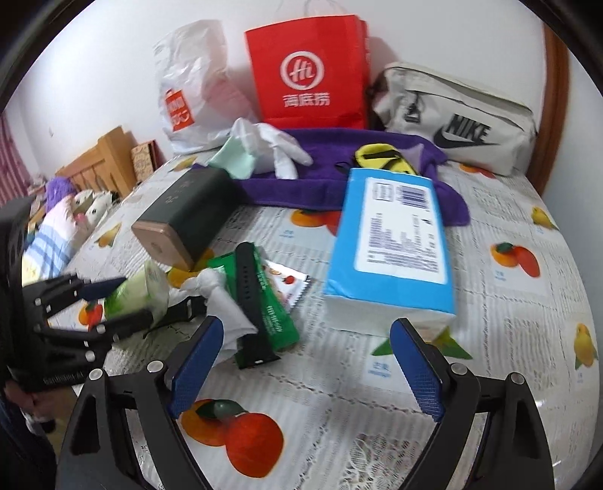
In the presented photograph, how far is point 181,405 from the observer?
0.061m

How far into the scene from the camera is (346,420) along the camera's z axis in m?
0.130

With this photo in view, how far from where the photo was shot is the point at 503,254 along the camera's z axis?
20.5cm

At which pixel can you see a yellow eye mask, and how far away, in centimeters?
[384,158], 29.5 centimeters

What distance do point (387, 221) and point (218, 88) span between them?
454 millimetres

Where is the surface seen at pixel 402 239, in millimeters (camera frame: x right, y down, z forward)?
(70, -12, 159)

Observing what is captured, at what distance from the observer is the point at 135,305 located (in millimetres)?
144

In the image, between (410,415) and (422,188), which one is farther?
(422,188)

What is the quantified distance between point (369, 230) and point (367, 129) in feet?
1.173

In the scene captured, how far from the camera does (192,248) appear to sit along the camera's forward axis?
9.14 inches

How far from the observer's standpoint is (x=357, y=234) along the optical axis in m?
0.168

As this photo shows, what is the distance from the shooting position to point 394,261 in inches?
5.82

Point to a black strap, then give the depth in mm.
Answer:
[249,287], 204 mm

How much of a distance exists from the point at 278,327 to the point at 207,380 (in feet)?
0.250

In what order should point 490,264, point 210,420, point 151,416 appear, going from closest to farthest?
point 151,416, point 210,420, point 490,264

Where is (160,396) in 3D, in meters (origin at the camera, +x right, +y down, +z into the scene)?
(-0.048, 0.046, 0.054)

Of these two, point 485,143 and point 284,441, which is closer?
point 284,441

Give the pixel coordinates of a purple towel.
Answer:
(339, 181)

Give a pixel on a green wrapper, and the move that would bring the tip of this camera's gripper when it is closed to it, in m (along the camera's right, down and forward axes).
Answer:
(275,313), offset (-0.026, 0.010, 0.055)

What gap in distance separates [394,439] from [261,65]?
1.934 ft

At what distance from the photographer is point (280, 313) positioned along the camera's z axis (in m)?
0.184
